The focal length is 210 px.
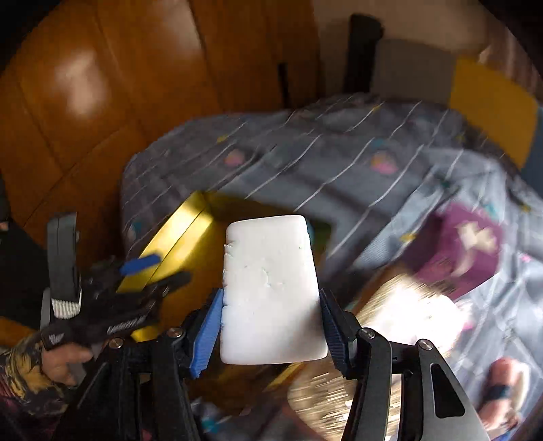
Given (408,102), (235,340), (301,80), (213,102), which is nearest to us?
(235,340)

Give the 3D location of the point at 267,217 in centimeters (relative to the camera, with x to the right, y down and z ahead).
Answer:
(-0.2, -1.4, 14.9)

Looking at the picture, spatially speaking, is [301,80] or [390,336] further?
[301,80]

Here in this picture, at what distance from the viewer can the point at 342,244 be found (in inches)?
12.40

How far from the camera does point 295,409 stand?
0.120 m

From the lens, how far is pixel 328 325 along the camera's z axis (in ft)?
0.302

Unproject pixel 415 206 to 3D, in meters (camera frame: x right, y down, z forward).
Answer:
(0.282, -0.060, 0.328)

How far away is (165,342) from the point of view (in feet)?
0.212

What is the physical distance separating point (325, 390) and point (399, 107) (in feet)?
2.531

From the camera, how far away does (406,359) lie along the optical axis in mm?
58

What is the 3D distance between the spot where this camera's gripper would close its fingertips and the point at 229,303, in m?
0.029

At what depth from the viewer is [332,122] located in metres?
0.521

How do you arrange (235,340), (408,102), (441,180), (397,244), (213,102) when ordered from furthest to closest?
(213,102), (408,102), (441,180), (397,244), (235,340)

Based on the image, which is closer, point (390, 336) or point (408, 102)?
point (390, 336)

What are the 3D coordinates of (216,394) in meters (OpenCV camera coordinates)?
(-0.071, 0.209, 0.213)

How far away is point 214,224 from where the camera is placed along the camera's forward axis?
41.9 centimetres

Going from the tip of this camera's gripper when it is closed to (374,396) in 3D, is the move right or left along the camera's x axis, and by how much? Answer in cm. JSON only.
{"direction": "right", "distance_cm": 2.9}

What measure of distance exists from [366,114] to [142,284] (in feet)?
2.407

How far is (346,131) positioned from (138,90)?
80.6 cm

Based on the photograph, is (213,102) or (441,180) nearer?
(441,180)

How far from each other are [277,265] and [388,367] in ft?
0.280

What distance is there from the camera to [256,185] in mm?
444

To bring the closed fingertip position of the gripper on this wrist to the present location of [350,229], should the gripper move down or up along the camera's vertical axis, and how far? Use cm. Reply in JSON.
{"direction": "up", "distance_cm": 5.0}

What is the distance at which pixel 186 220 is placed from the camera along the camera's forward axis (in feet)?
1.297

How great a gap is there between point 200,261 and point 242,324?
0.944 ft

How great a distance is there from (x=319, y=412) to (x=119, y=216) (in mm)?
1067

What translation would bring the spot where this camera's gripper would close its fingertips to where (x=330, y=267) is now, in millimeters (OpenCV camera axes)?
(88, 8, 168)
